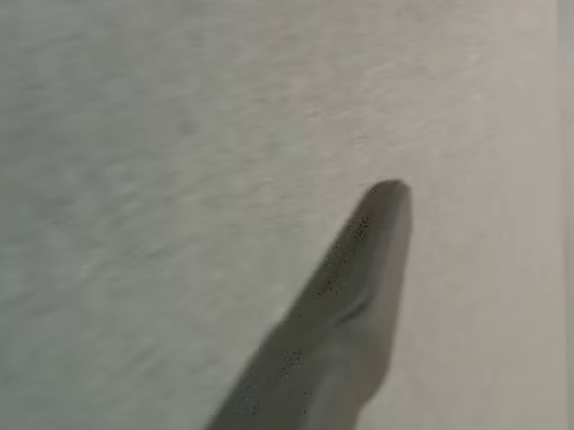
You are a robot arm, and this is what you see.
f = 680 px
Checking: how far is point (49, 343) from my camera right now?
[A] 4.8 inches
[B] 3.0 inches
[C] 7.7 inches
A
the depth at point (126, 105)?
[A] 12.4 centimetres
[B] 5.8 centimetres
A
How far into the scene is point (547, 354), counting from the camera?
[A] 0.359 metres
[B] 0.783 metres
A
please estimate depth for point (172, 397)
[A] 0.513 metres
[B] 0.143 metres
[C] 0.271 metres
B
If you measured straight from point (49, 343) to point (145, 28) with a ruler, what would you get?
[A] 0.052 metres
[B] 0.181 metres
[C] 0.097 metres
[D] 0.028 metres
A
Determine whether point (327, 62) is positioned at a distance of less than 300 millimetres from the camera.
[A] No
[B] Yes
B
